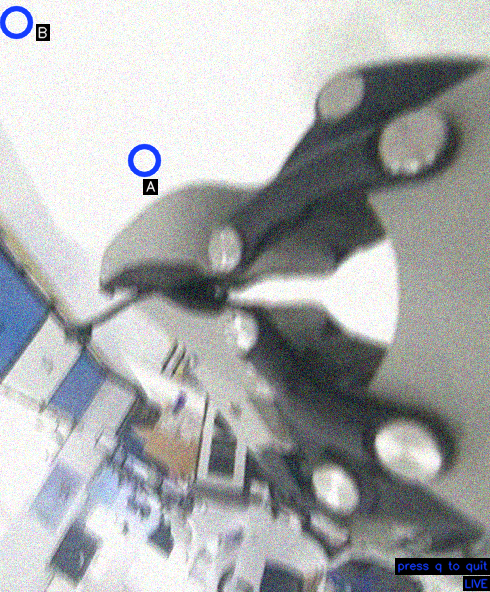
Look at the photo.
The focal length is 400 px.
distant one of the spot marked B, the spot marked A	The spot marked A.
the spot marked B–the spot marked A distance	18.0 cm.
